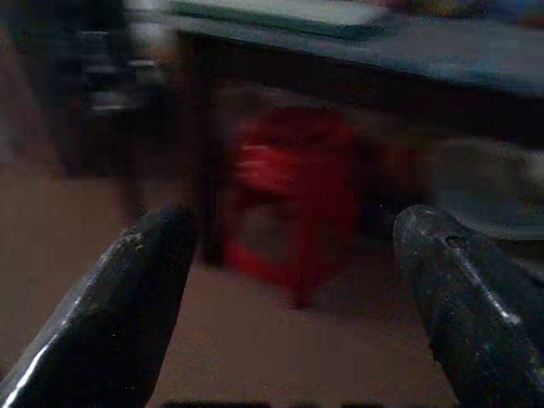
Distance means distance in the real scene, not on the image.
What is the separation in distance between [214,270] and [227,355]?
264 millimetres

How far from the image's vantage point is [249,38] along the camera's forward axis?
1.925ft

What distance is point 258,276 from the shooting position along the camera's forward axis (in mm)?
949

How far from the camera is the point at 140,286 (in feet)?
0.215

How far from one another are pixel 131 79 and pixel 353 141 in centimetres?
60.7

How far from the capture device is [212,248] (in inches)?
39.72

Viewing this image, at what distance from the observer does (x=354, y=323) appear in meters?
0.921

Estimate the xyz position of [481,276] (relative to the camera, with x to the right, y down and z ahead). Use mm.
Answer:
(40, 14, 66)

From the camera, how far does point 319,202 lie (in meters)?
0.844

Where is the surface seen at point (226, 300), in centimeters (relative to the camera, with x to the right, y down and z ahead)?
(-13.0, 26.5, 95.3)

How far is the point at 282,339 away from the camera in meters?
0.877

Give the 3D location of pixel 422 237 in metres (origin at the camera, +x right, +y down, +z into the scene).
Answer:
(0.037, 0.008, 0.087)

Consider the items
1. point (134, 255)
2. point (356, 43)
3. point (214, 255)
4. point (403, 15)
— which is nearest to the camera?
point (134, 255)

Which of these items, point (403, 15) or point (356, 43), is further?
point (403, 15)

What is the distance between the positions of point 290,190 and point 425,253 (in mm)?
753

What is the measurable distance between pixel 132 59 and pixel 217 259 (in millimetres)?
597

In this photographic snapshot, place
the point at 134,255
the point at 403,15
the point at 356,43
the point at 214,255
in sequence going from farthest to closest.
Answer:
the point at 214,255 → the point at 403,15 → the point at 356,43 → the point at 134,255

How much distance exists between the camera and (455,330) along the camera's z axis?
0.230ft

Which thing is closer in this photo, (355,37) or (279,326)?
(355,37)

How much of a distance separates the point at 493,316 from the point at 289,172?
2.534ft

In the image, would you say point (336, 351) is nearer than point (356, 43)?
No

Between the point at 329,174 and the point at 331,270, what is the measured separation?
0.321 metres

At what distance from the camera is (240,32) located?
595mm
